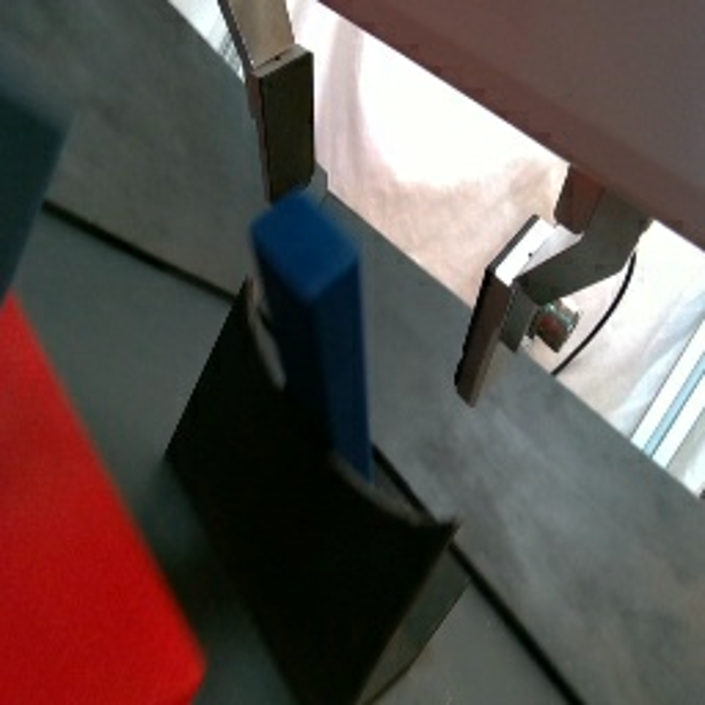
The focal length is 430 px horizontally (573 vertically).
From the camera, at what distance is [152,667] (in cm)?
6.9

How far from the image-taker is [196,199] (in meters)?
0.433

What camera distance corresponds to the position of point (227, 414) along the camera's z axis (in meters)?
0.189

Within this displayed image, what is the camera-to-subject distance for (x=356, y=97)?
75.4cm

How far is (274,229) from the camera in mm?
132

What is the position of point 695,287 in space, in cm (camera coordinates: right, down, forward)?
(40.1, -5.8, 48.7)

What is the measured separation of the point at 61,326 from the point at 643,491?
45.7 centimetres

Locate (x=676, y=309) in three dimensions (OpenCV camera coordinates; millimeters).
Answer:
(384, -40, 494)

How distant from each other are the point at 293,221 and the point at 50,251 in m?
0.228

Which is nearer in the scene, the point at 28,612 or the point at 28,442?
the point at 28,612

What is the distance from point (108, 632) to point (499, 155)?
0.640 metres

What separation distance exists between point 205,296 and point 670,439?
0.491 meters

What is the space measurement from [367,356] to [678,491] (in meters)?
0.300

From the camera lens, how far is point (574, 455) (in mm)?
400

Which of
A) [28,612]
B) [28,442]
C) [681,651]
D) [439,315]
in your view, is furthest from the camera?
[439,315]

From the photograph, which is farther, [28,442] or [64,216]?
[64,216]

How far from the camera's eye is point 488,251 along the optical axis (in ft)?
1.959

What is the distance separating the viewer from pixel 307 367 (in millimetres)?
142

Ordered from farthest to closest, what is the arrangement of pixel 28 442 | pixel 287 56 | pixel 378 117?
pixel 378 117
pixel 287 56
pixel 28 442

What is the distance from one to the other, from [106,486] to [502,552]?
1.081 feet

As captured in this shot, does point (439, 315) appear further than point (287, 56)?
Yes

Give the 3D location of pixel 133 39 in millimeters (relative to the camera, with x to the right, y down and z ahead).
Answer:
(-190, -214, 385)

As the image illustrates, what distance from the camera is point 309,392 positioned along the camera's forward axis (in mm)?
153
